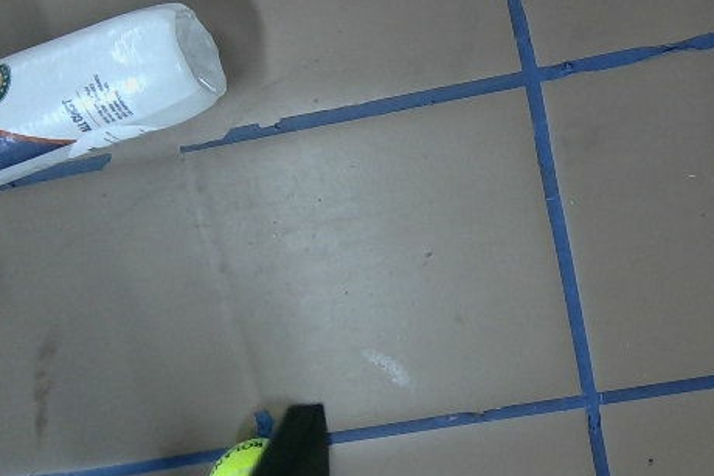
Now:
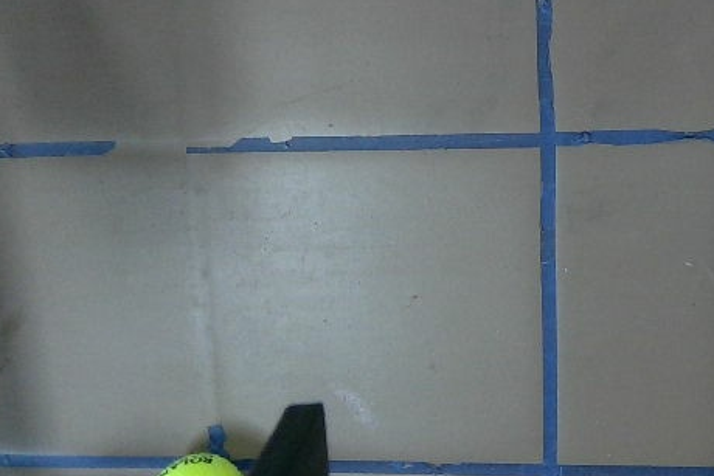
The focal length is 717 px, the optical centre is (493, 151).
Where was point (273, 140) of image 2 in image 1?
[263, 125]
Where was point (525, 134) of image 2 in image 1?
[507, 75]
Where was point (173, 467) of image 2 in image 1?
[226, 456]
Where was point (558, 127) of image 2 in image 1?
[538, 63]
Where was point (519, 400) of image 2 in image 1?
[548, 337]
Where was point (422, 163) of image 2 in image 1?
[412, 122]
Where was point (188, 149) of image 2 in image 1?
[182, 149]
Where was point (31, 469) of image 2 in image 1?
out of view
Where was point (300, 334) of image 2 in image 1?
[325, 309]
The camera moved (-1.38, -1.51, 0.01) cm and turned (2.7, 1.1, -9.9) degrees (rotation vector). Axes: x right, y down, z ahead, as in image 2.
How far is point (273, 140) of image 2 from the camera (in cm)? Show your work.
In image 1: (263, 125)
Lens distortion: small
Without the rotation = (263, 125) rotated by (-2.7, -1.1, 9.9) degrees = (253, 118)
Parallax in y = 118 - 140 = -22 px
Pixels from centre = 118 - 151 = -33 px
Depth = (focal length * move down - pixels from centre * move ahead) / parallax = (717 * (-1.51) - (-33) * 0.01) / (-22) = (-1082.67 - (-0.33)) / (-22) = -1082.34 / (-22) = 49.2 cm
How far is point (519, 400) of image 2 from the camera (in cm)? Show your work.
In image 1: (548, 337)
Lens distortion: small
Without the rotation = (548, 337) rotated by (-2.7, -1.1, 9.9) degrees = (499, 379)
Parallax in y = 379 - 400 = -21 px
Pixels from centre = 379 - 151 = 228 px
Depth = (focal length * move down - pixels from centre * move ahead) / parallax = (717 * (-1.51) - 228 * 0.01) / (-21) = (-1082.67 - 2.28) / (-21) = -1084.95 / (-21) = 51.7 cm
